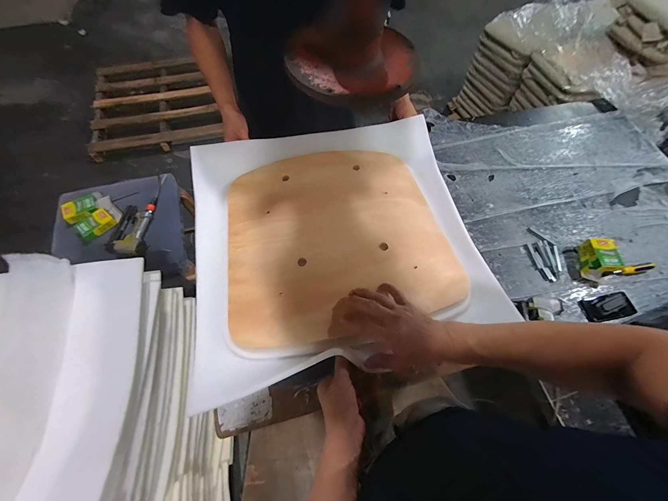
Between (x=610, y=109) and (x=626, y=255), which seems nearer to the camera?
(x=626, y=255)

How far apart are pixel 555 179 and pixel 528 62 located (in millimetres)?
911

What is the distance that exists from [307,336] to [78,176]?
2414mm

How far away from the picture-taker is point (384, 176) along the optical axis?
696 millimetres

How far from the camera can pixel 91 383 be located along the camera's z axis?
0.65 metres

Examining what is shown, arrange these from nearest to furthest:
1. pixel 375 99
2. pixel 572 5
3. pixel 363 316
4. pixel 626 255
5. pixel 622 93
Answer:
pixel 375 99, pixel 363 316, pixel 626 255, pixel 622 93, pixel 572 5

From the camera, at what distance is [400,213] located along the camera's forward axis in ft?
2.15

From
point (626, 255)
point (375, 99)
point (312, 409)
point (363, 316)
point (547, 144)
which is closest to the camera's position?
point (375, 99)

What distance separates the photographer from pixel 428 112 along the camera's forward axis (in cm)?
133.9

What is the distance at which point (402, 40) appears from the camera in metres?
0.33

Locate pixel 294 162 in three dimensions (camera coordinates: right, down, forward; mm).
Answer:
(-94, -207, 695)

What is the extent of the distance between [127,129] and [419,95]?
2.36m

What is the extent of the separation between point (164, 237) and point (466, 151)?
4.242ft

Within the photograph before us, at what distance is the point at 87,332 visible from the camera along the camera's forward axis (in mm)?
683

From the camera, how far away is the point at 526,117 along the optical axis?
4.556 ft

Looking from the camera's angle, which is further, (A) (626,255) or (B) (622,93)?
(B) (622,93)

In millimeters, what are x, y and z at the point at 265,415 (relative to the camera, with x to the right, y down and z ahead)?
(-130, 314, 560)

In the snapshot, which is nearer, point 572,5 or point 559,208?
point 559,208

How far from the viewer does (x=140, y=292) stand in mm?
748

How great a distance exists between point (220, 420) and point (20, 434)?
0.41m

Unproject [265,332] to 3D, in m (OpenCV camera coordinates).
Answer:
(-0.119, 0.144, 0.513)

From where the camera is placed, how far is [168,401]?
81.8 cm

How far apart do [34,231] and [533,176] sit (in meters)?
2.63
